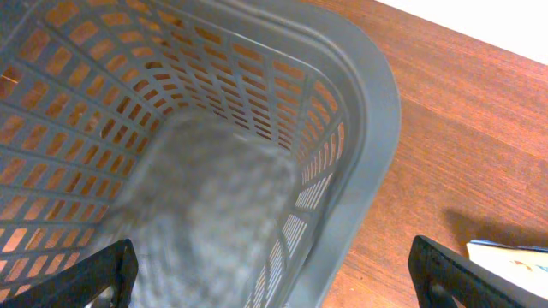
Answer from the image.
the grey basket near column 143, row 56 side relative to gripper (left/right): left
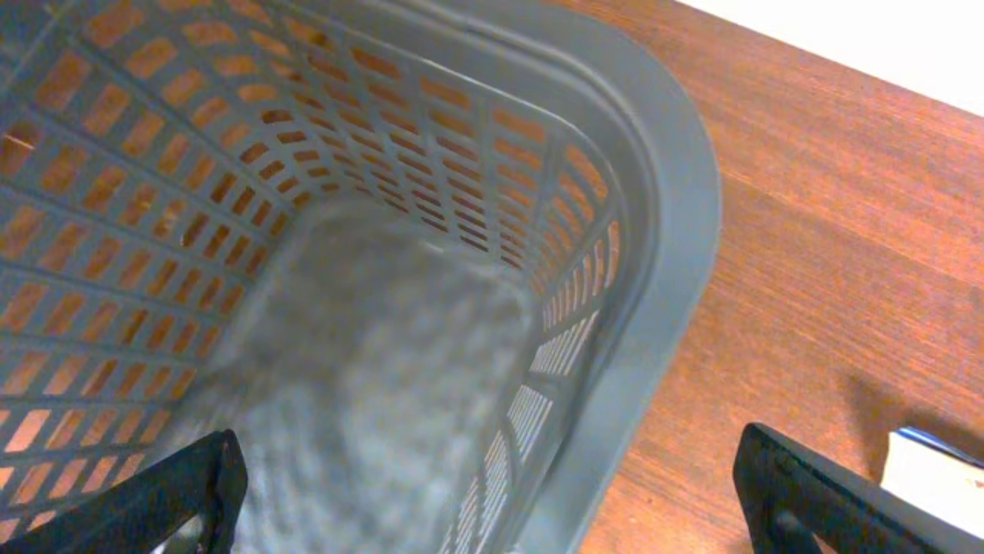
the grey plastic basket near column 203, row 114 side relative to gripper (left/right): left
